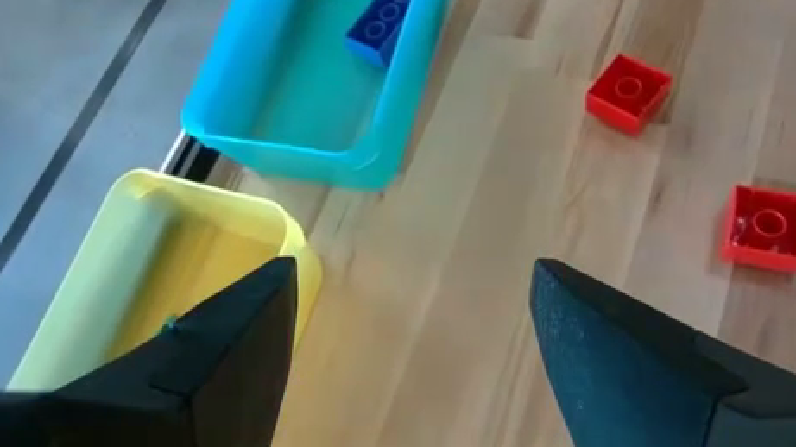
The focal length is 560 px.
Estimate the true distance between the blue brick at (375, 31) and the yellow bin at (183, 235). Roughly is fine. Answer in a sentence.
A straight line from the blue brick at (375, 31) to the yellow bin at (183, 235) would be 18cm long.
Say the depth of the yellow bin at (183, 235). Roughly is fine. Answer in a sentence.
From where the picture was taken, the yellow bin at (183, 235) is about 37cm away.
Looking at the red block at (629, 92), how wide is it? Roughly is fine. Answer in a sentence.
The breadth of the red block at (629, 92) is about 3cm.
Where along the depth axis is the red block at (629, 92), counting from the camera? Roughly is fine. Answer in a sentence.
Relative to the camera, the red block at (629, 92) sits at a depth of 30cm.
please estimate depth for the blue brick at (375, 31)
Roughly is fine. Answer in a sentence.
In this image, the depth of the blue brick at (375, 31) is roughly 37cm.
